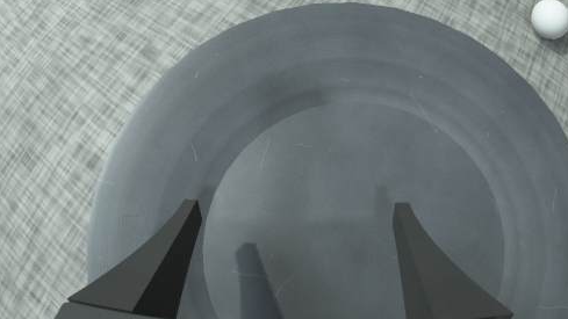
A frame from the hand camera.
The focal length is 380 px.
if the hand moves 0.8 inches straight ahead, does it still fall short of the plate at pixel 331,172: yes
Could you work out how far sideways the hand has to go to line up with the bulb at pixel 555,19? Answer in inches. right 6.2 inches
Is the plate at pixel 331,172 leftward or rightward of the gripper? right
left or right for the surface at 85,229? left
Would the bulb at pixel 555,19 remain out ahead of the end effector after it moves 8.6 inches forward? no
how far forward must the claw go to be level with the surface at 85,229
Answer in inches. approximately 0.5 inches
